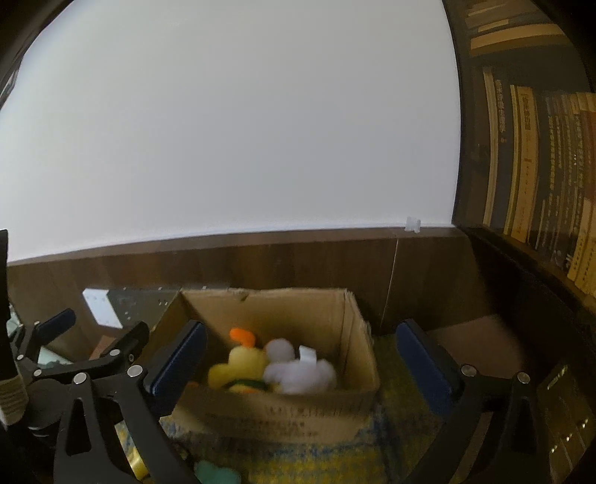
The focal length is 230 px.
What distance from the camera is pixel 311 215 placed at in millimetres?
328

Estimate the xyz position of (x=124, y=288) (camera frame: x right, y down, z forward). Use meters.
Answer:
(-0.309, 0.057, 0.312)

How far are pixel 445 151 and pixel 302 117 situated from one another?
23.6 cm

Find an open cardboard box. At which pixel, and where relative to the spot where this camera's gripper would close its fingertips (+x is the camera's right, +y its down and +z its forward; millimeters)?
[279,413], offset (-20, 101, 37)

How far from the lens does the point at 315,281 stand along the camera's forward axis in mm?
326

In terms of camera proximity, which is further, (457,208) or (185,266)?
(457,208)

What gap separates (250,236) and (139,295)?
0.224 meters

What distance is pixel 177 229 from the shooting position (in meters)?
0.319

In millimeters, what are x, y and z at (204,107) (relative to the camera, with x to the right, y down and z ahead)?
(-133, -204, 246)

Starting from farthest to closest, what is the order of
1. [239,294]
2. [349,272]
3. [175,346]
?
[349,272]
[239,294]
[175,346]

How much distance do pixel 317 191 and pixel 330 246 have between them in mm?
80

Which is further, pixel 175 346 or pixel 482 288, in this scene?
pixel 482 288

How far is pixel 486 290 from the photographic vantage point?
14.66 inches

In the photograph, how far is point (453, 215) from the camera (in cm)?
34.2

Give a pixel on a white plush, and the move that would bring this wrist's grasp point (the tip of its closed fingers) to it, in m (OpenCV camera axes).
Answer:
(298, 372), offset (-0.004, 0.080, 0.080)

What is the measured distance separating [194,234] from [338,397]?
0.294m

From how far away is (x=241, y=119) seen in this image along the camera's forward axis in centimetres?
26.1

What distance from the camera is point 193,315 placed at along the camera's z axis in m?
0.299

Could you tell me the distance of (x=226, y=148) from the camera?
0.277m

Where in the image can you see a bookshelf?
(529, 168)

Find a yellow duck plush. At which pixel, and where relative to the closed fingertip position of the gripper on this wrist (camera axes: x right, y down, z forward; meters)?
(238, 369), offset (-0.084, 0.114, 0.143)
